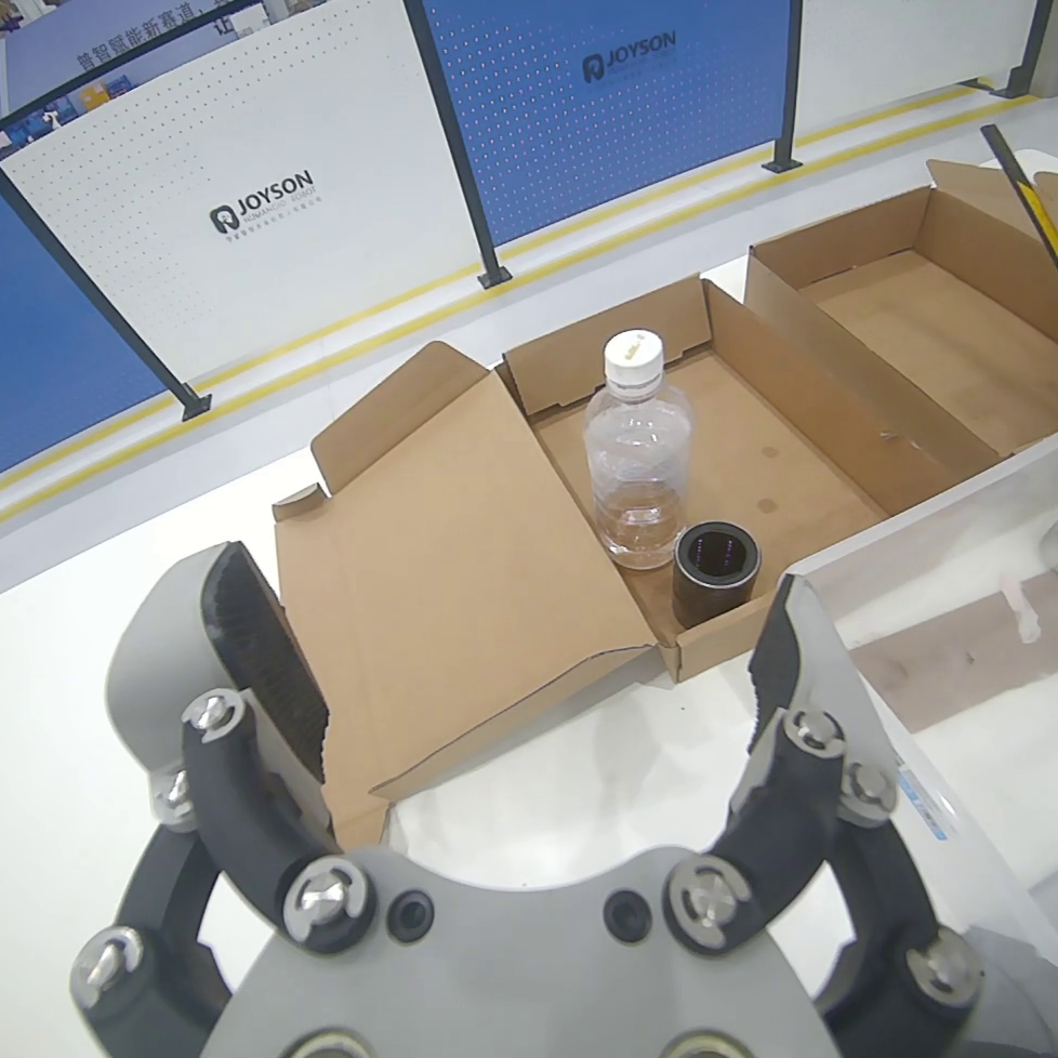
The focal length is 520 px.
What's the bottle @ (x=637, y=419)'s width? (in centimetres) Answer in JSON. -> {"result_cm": 6}
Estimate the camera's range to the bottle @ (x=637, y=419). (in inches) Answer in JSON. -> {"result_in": 11}
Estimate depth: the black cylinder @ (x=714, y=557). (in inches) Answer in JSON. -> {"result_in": 13}
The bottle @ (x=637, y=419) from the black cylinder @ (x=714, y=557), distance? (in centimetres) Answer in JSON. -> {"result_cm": 11}
